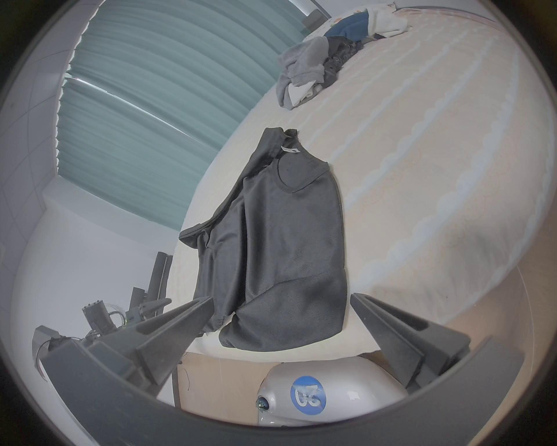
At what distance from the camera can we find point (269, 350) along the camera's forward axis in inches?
5.36

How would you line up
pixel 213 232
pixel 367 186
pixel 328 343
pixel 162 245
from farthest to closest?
pixel 162 245
pixel 213 232
pixel 367 186
pixel 328 343

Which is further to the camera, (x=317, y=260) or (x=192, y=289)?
(x=192, y=289)

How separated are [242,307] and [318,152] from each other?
0.256 meters

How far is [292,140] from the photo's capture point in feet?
0.916

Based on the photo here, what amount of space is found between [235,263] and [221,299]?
76 mm

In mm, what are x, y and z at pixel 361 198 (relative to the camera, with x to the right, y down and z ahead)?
(86, -25, 143)

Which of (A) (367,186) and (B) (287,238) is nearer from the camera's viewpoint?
(A) (367,186)

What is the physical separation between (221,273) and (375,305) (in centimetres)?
28.6

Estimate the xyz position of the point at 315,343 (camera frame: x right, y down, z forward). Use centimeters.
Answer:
(3.6, 11.8, 12.1)

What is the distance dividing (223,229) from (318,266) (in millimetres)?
288

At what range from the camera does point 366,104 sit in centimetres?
17.7

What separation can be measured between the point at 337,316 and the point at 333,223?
9.0cm

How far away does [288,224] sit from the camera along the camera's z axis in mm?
205

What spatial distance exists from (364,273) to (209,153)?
6.086 ft

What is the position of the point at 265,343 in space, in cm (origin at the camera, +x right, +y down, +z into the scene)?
(-1.5, 14.0, 14.7)

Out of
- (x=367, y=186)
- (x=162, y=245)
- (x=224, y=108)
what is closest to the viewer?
(x=367, y=186)

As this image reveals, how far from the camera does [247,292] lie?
194 millimetres

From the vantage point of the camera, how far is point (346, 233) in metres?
0.142

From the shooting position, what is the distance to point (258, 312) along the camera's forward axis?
0.564 ft

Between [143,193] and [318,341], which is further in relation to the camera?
[143,193]

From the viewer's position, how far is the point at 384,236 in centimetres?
11.3

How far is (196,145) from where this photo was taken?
1.424 metres
